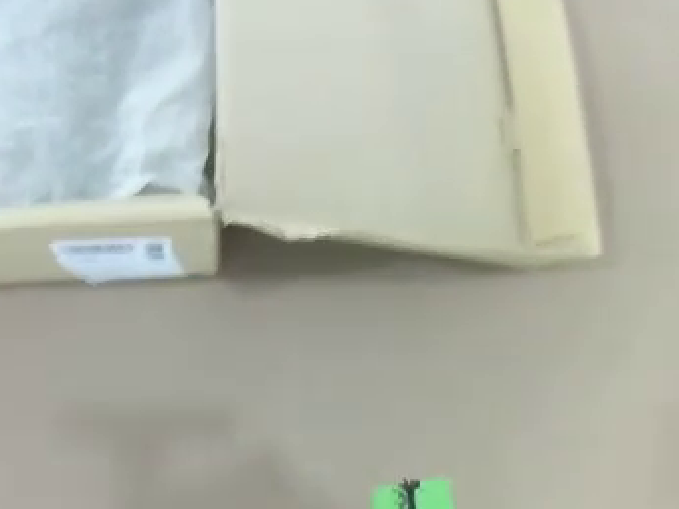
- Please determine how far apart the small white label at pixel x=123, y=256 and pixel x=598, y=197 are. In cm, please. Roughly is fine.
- 29 centimeters
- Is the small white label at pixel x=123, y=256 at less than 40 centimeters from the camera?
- yes
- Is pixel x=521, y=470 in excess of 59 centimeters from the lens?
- no
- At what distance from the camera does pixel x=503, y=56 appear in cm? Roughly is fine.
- 44 centimeters
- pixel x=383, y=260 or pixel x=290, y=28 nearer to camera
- pixel x=290, y=28
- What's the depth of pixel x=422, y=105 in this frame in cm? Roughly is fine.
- 35 centimeters
